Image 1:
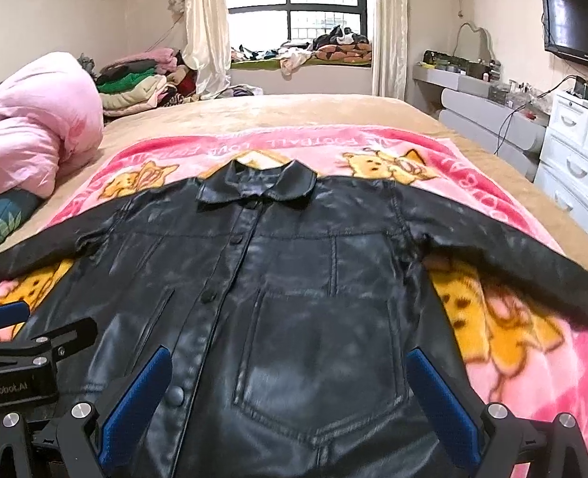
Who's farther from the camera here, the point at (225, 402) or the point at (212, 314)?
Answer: the point at (212, 314)
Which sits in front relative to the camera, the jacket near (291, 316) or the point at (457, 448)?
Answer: the point at (457, 448)
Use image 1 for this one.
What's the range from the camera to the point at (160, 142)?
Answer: 31.4 inches
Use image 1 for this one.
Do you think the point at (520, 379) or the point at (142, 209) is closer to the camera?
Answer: the point at (520, 379)
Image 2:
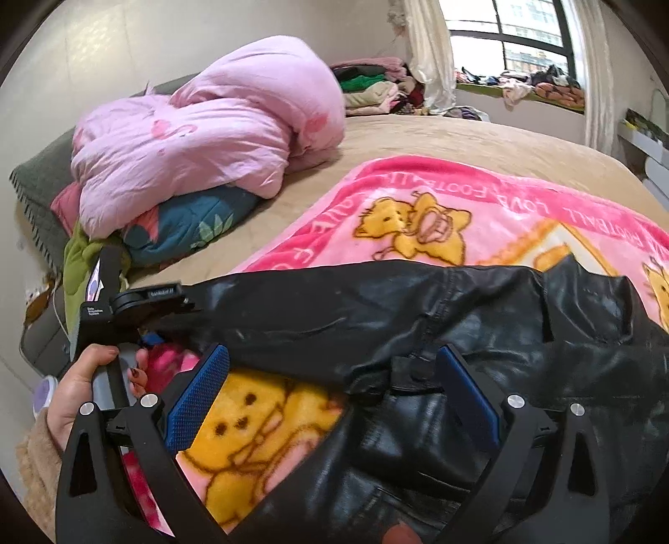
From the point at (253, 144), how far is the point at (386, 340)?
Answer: 19.5 inches
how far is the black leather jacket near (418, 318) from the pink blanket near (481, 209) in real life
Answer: 12.0 inches
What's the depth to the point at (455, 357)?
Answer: 3.7 inches
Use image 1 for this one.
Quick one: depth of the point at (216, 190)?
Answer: 18.4 inches
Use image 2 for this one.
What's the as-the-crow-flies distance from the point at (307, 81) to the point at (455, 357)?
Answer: 27.9 inches
